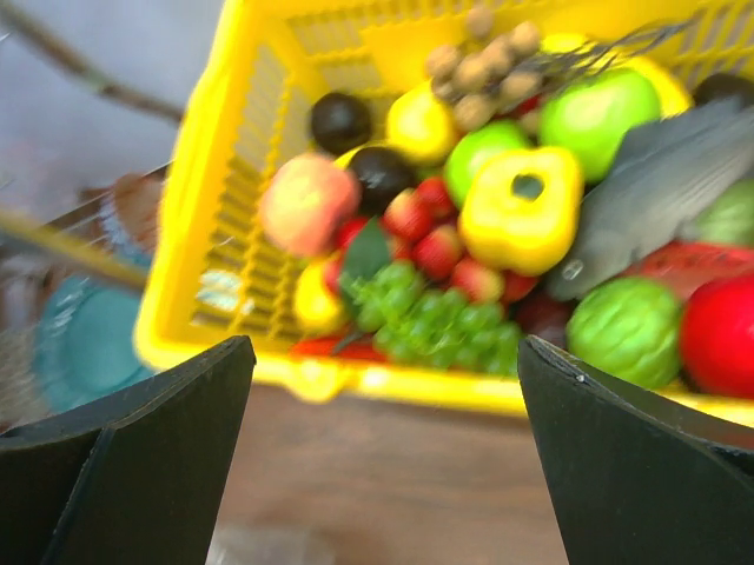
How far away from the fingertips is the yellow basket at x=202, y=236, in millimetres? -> 242
